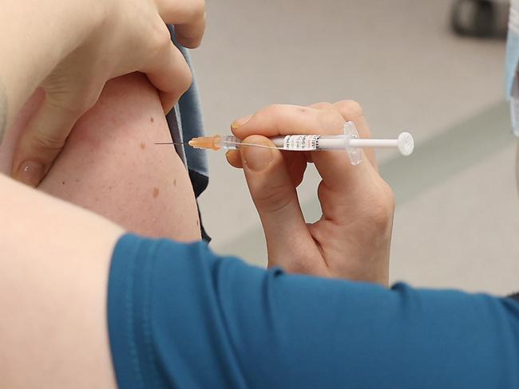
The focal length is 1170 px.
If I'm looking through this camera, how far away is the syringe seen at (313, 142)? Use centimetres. 59.5cm
